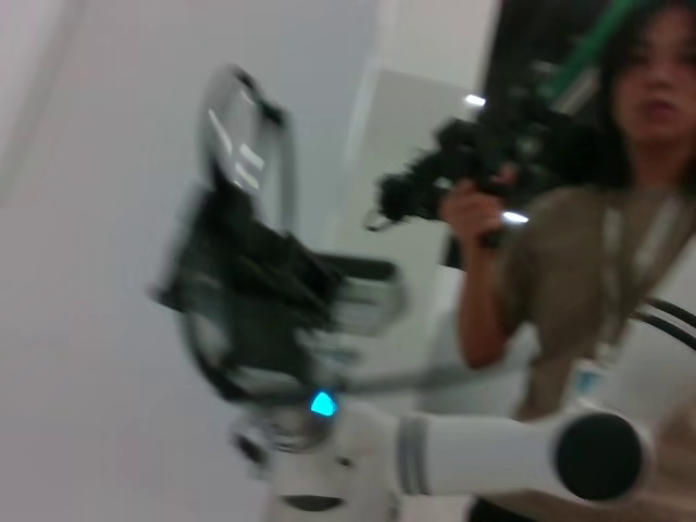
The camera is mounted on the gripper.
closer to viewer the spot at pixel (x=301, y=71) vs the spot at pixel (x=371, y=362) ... the spot at pixel (x=301, y=71)
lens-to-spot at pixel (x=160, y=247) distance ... 77.5 cm
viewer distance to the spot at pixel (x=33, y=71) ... 81.3 cm
